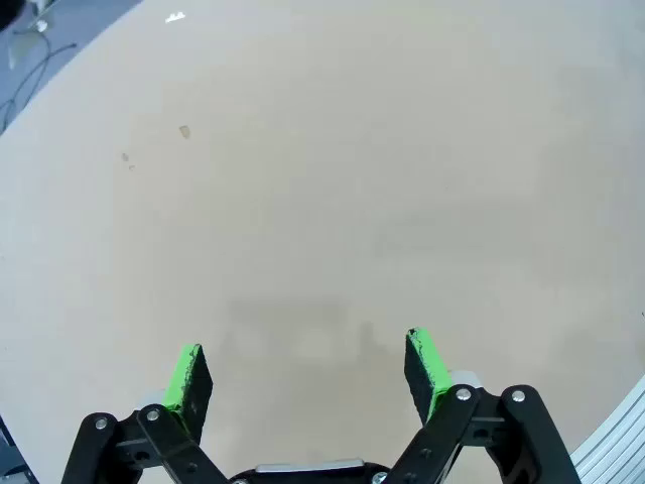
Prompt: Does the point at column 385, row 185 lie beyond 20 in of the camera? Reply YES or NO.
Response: NO

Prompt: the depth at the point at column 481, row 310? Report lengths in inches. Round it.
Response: 9 in

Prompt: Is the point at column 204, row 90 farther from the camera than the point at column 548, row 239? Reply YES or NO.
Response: YES

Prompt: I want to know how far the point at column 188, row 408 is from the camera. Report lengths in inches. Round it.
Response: 4 in

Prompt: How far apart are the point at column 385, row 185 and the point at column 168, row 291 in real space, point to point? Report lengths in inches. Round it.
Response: 7 in

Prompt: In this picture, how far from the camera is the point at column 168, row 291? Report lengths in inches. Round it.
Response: 10 in

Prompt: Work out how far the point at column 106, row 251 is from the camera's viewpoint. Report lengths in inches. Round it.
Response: 11 in

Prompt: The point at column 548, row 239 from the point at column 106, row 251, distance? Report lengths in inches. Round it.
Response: 14 in

